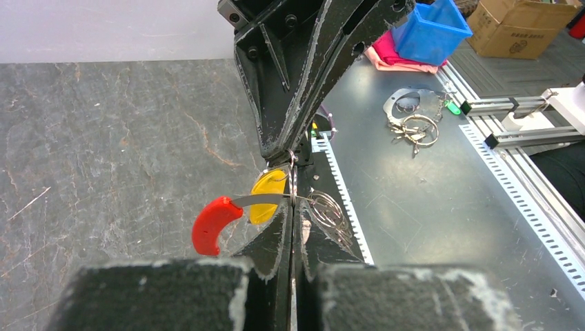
Q1. Is distance camera to the point at (426,239) smaller than 30 cm?
A1. No

Q2. What's the depth to the point at (87,223)?
A2. Roughly 45.9 cm

Q3. What is the Euclidean distance between the point at (87,223) and the point at (472,169)?
A3. Roughly 72.8 cm

